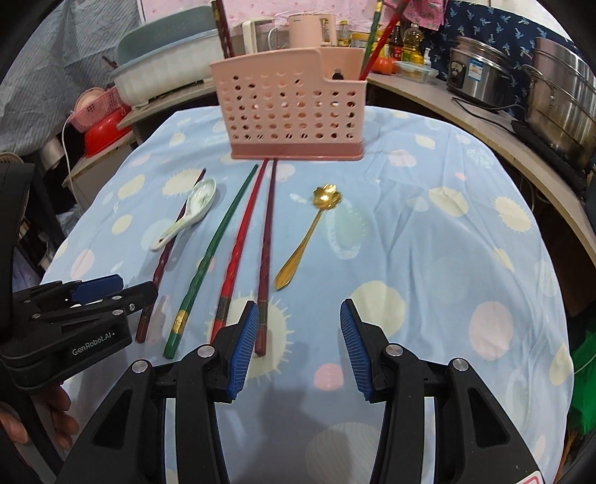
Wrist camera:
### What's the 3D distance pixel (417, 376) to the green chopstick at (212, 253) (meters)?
approx 0.187 m

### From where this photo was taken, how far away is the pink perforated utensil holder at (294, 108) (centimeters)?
The depth is 23.4 cm.

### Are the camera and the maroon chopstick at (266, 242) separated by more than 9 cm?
yes

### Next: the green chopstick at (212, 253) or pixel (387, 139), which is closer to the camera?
That would be the green chopstick at (212, 253).

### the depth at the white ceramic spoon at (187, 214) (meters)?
It's about 0.230 m away.

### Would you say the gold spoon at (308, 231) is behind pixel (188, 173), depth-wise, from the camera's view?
no

